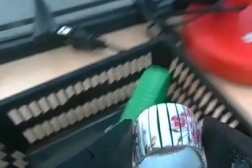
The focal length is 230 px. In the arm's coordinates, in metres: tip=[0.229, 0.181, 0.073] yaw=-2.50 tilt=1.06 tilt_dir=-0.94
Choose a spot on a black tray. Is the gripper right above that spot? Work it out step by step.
Black tray: pixel (5, 123)
Going straight down, the gripper lands at: (170, 127)
Gap right in the image ≈ -0.111 m
Gap up in the image ≈ 0.029 m
Image right, in the arm's axes = (cos(yaw), sin(yaw)) = (cos(-2.50), sin(-2.50)) = (-0.801, -0.598)
Image up, in the arm's axes = (-sin(yaw), cos(yaw)) = (0.598, -0.801)
Move = gap right × image right + gap up × image up = -0.111 × (-0.801, -0.598) + 0.029 × (0.598, -0.801) = (0.106, 0.043) m
Goal = tip + move = (0.229, 0.181) + (0.106, 0.043) = (0.335, 0.224) m
Length of the move = √(0.106² + 0.043²) = 0.114 m
Lined up (within 0.02 m)? 0.114 ≥ 0.02, so no
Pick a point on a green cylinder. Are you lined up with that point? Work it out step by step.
Green cylinder: pixel (147, 91)
Going straight down, the gripper lands at: (170, 127)
Gap right in the image ≈ -0.011 m
Gap up in the image ≈ 0.053 m
Image right, in the arm's axes = (cos(yaw), sin(yaw)) = (cos(-2.50), sin(-2.50)) = (-0.801, -0.598)
Image up, in the arm's axes = (-sin(yaw), cos(yaw)) = (0.598, -0.801)
Move = gap right × image right + gap up × image up = -0.011 × (-0.801, -0.598) + 0.053 × (0.598, -0.801) = (0.041, -0.036) m
Goal = tip + move = (0.229, 0.181) + (0.041, -0.036) = (0.270, 0.145) m
Length of the move = √(0.041² + (-0.036)²) = 0.055 m
Lined up (within 0.02 m)? 0.055 ≥ 0.02, so no
